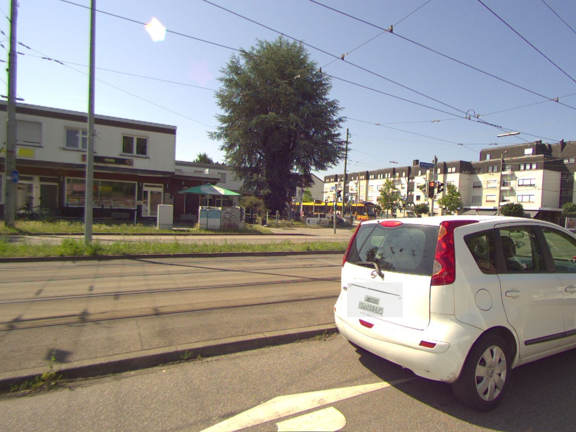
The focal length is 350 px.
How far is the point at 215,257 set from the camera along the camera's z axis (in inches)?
407

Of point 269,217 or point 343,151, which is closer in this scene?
point 269,217

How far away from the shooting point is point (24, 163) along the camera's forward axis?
2451 centimetres

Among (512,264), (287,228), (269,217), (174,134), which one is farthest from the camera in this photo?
(269,217)

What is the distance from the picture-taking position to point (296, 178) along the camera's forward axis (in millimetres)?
39140

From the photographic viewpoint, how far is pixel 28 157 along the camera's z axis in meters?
23.1

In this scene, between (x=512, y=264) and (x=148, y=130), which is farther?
(x=148, y=130)

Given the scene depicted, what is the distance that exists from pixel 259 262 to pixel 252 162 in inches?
1210

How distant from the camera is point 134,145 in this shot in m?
26.0

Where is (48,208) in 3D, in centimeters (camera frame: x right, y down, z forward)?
(-1365, -41, 2117)

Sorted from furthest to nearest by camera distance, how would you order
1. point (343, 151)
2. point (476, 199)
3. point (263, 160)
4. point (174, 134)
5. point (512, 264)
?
1. point (476, 199)
2. point (263, 160)
3. point (343, 151)
4. point (174, 134)
5. point (512, 264)

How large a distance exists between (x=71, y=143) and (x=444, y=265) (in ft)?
110

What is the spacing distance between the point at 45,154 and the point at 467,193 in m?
70.6

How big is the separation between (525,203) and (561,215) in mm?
7082

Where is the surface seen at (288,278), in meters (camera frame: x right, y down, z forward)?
(0.02, 1.31, 7.79)

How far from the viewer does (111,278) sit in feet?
23.2

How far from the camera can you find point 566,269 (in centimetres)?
347

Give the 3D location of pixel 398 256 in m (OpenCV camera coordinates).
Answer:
(1.14, 0.40, 3.56)

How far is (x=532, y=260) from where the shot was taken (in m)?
3.36

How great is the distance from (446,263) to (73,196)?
93.3 feet

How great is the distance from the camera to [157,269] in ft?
27.1

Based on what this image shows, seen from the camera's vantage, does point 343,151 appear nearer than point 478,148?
Yes

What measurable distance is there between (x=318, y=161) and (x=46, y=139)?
2658 cm
